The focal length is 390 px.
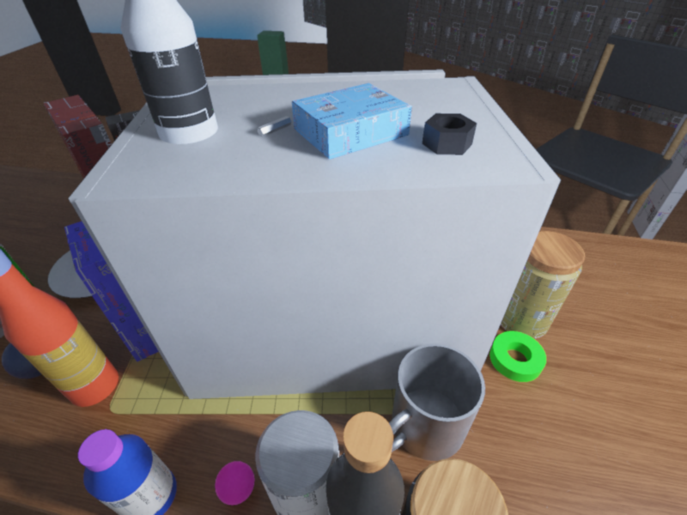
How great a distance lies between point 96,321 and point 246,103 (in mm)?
414

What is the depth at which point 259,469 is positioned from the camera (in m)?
0.340

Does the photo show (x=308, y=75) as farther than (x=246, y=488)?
Yes

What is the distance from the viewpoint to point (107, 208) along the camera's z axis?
0.299 meters

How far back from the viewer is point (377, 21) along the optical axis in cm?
221.1

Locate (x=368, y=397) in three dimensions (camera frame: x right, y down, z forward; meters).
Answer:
(0.032, 0.178, 0.499)

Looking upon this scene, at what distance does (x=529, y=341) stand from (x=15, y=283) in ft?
1.966

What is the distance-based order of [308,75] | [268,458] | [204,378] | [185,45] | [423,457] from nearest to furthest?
[185,45] < [268,458] < [423,457] < [204,378] < [308,75]

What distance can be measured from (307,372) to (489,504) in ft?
0.756

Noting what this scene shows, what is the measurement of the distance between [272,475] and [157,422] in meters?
0.223

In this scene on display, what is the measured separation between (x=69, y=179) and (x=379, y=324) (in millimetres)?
855

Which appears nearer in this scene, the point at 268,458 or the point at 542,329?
the point at 268,458

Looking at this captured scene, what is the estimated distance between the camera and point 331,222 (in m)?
0.319

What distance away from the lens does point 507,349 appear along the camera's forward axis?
21.48 inches

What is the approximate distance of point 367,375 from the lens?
1.583 ft

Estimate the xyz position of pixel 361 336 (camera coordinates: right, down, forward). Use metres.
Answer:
(0.020, 0.085, 0.426)

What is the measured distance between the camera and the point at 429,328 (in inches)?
16.62

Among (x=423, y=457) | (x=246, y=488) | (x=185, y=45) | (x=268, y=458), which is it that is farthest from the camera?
(x=423, y=457)

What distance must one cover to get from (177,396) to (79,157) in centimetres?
41.1

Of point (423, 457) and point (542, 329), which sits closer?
point (423, 457)

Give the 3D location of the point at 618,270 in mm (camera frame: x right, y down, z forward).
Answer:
(461, 22, 659)

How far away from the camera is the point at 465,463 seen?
1.134 ft

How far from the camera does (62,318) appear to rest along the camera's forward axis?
42.3 centimetres
